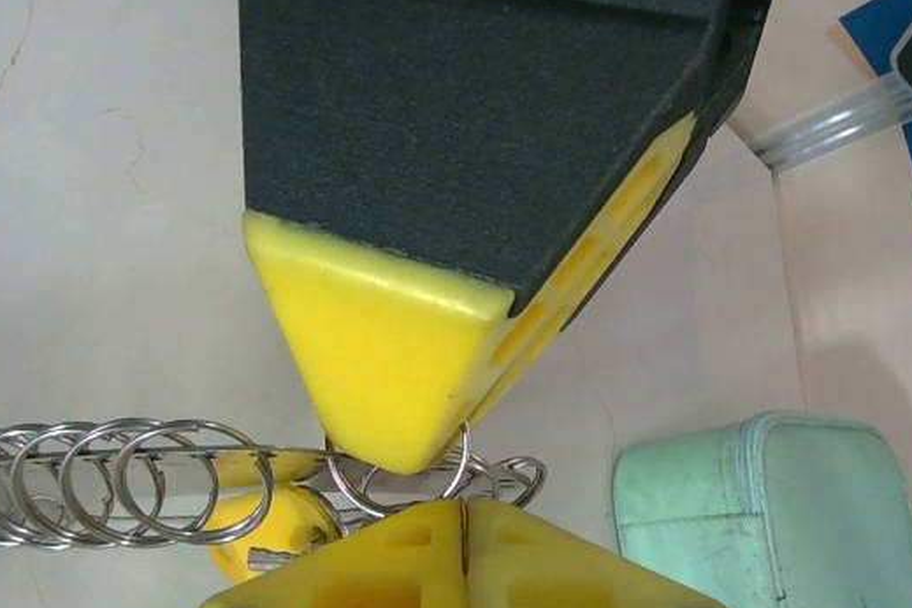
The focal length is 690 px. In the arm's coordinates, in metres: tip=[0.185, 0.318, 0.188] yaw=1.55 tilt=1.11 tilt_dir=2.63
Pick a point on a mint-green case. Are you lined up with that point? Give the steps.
Mint-green case: pixel (777, 513)
Where the gripper would land, going straight down: (69, 576)
Offset right in the image ≈ 0.294 m
Offset up in the image ≈ 0.038 m
Image right, in the arm's axes = (cos(yaw), sin(yaw)) = (cos(1.55), sin(1.55)) = (0.021, 1.000)
Image up, in the arm's axes = (-sin(yaw), cos(yaw)) = (-1.000, 0.021)
Move = offset right × image right + offset up × image up = 0.294 × (0.021, 1.000) + 0.038 × (-1.000, 0.021) = (-0.032, 0.295) m
Goal = tip + move = (0.185, 0.318) + (-0.032, 0.295) = (0.153, 0.613) m
Length of the move = √((-0.032)² + 0.295²) = 0.297 m
Lined up (within 0.02 m)? 0.297 ≥ 0.02, so no
